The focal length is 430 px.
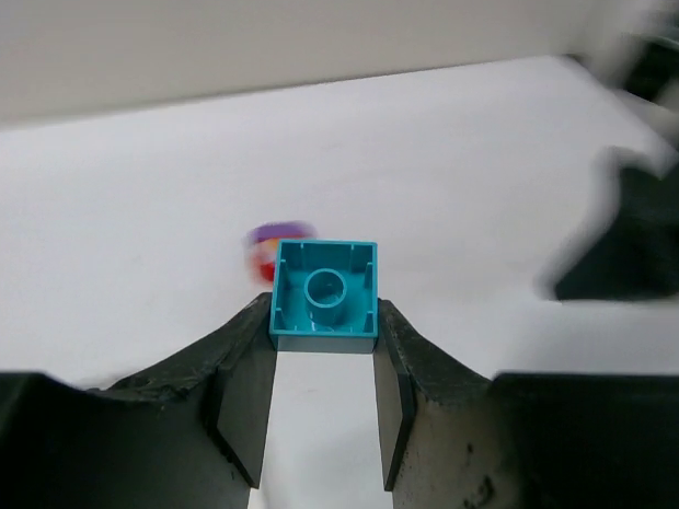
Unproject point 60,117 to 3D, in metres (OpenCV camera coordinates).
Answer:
(-0.372, -0.183, 0.572)

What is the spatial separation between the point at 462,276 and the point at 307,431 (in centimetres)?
24.4

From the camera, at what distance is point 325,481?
1.153 ft

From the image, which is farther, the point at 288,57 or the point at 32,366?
the point at 288,57

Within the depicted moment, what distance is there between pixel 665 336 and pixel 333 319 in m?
0.504

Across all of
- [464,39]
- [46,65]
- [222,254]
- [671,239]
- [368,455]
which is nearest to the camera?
[671,239]

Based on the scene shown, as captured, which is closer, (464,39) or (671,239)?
(671,239)

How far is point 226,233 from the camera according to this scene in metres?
0.492

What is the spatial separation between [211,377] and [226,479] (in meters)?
0.023

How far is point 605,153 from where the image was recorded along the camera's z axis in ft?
2.179

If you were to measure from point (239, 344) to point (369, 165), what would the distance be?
511 mm

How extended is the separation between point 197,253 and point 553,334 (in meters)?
0.396

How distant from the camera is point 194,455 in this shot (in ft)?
0.220

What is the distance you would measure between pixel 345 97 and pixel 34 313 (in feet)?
1.644

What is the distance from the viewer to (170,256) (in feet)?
1.525

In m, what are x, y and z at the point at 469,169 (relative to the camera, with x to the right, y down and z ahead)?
(0.183, -0.120, 0.606)

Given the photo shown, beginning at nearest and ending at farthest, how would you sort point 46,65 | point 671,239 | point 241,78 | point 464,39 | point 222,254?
point 671,239 < point 222,254 < point 46,65 < point 241,78 < point 464,39

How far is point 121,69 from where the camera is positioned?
55.3 cm

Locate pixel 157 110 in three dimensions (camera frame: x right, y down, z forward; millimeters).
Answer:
(-257, -204, 607)

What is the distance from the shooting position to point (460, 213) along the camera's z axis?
551mm

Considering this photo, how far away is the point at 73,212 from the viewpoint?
0.486 m

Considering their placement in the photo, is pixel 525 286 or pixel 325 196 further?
pixel 325 196

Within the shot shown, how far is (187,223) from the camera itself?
0.494 metres
